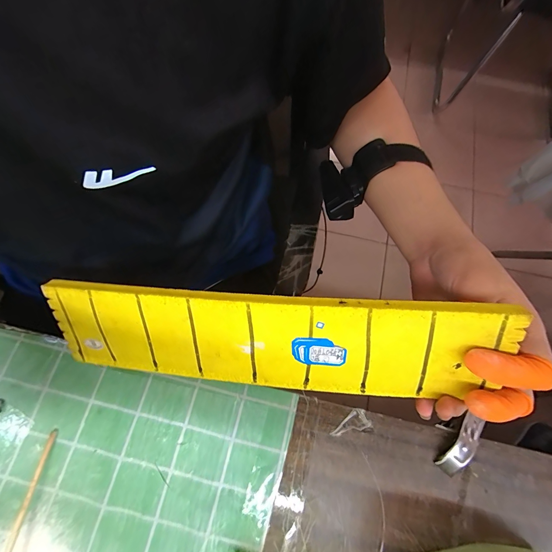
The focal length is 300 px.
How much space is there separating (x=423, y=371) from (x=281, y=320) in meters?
0.11

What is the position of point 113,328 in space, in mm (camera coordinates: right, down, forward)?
(-133, 43, 245)

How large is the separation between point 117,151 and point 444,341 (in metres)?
0.24

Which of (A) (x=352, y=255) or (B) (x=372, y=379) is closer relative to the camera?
(B) (x=372, y=379)

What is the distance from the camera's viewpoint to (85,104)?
0.16 meters

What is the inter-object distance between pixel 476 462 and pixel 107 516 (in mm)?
340

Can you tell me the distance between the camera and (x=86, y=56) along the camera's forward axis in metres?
0.15

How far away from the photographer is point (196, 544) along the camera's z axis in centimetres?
25.7

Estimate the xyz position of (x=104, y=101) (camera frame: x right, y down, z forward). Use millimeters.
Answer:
(-93, -95, 164)

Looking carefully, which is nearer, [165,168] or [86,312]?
[165,168]

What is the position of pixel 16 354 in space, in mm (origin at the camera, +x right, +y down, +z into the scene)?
(-265, 80, 306)

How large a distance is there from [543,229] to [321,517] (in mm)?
1287

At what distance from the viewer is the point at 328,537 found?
26.3 cm

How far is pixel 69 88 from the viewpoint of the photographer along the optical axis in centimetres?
15.6

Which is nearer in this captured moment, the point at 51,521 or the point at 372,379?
the point at 372,379

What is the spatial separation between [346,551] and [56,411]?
0.30m

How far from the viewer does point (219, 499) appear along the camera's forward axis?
26.9cm

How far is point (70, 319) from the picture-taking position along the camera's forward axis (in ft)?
0.82

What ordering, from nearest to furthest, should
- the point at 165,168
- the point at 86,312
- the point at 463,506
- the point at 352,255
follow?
the point at 165,168 < the point at 86,312 < the point at 463,506 < the point at 352,255

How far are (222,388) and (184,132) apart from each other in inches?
9.09

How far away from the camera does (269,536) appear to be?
263 mm

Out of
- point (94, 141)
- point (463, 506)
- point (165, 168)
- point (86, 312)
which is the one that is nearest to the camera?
point (94, 141)

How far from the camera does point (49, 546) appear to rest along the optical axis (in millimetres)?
257
